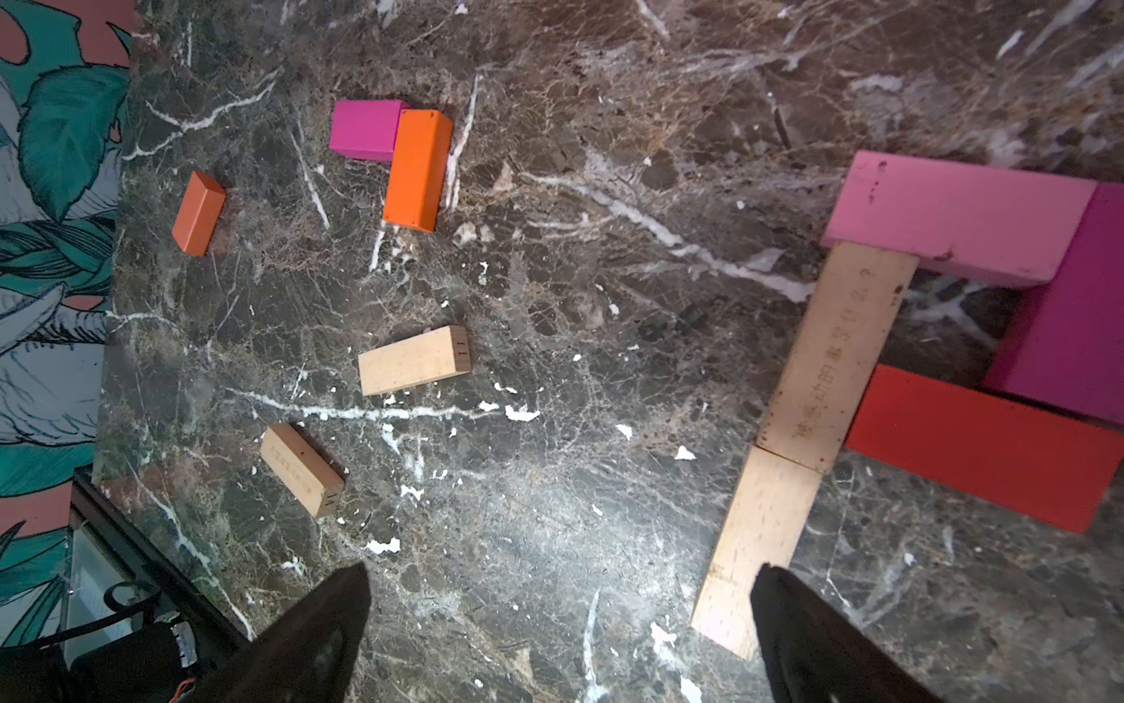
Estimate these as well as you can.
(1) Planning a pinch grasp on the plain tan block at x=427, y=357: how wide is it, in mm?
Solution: 26
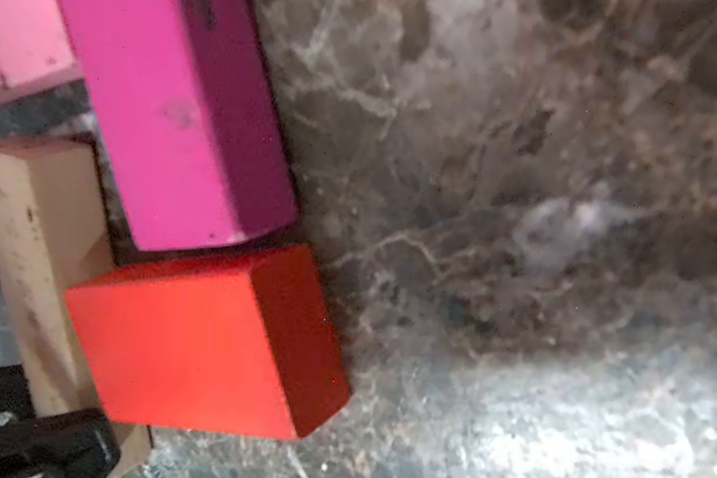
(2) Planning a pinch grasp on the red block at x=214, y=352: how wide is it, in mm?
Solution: 31
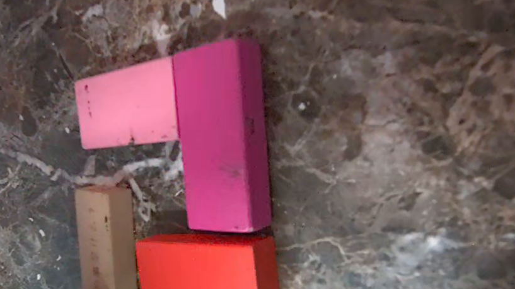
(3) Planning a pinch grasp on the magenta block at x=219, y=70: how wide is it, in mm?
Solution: 31
